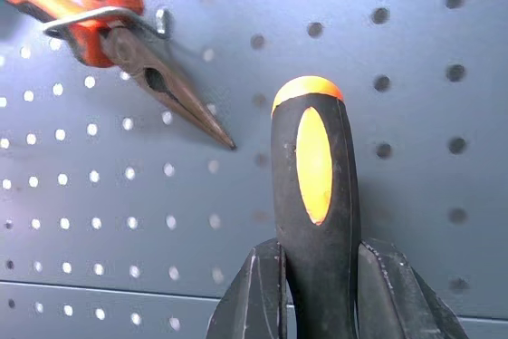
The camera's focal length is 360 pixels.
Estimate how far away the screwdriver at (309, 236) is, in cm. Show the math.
Real size ≈ 2.1 cm
Endpoints: (277, 238), (360, 233)
Size in the image = √((360 - 277)² + (238 - 233)²) = 83 px
Distance from the camera = focal length · real size / size in the image = 360 · 2.1 / 83 = 9.1 cm
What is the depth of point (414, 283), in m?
0.074
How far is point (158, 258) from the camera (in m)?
0.168
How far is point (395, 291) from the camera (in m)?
0.071
